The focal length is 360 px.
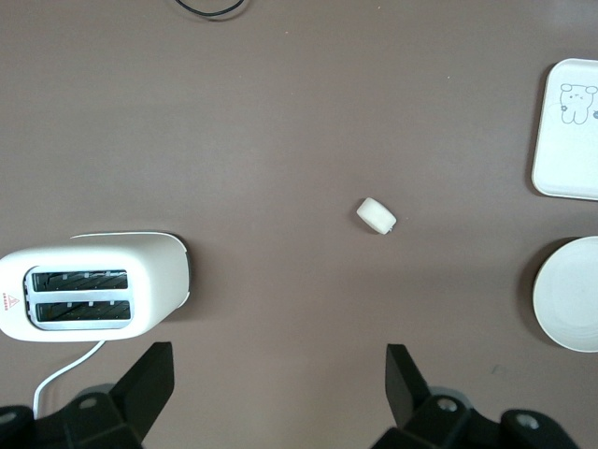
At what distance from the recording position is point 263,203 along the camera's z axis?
2.006 feet

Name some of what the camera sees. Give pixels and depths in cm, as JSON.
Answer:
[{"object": "empty Rabbit tray", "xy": [569, 131], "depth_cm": 59.7}, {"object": "small cream bun", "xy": [377, 214], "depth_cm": 57.8}, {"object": "round plate", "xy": [567, 294], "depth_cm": 61.9}, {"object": "white toaster", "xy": [88, 292], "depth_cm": 47.3}]

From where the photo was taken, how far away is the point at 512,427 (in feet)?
0.307

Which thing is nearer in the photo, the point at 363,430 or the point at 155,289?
the point at 155,289

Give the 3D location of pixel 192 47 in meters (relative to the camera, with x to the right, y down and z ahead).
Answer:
(-0.180, -0.297, 0.590)

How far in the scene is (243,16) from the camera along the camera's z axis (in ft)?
1.920

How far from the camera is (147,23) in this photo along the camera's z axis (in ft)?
1.925

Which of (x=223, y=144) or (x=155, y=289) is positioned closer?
(x=155, y=289)

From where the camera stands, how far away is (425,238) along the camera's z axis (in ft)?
2.021

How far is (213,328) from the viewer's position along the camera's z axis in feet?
2.067

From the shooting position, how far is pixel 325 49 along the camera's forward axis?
58.9 centimetres

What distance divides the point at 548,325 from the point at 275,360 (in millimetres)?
475

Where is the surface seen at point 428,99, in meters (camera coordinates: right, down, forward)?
(0.209, -0.213, 0.596)

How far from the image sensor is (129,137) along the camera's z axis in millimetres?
603

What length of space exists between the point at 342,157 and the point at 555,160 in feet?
1.173

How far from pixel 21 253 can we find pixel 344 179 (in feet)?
1.551

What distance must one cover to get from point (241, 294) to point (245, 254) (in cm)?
6.9
